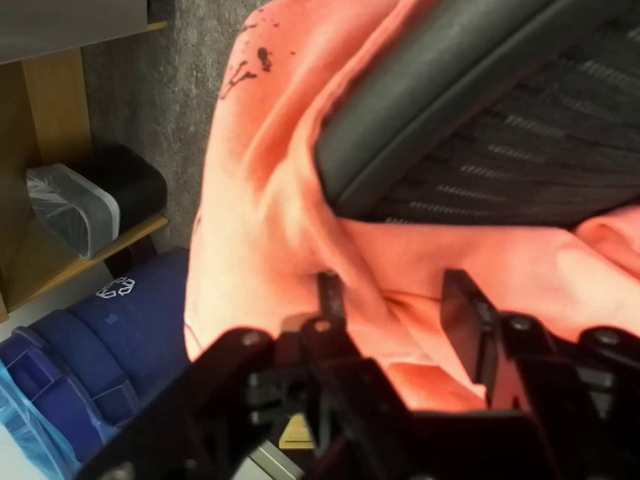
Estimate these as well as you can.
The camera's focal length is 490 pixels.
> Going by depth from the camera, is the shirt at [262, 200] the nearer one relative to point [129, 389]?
Yes
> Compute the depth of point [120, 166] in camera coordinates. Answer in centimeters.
185.0 cm
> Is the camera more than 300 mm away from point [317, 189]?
No
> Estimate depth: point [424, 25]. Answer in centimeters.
11.3 cm
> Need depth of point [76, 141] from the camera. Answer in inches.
77.0 in
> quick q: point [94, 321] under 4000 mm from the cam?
Yes
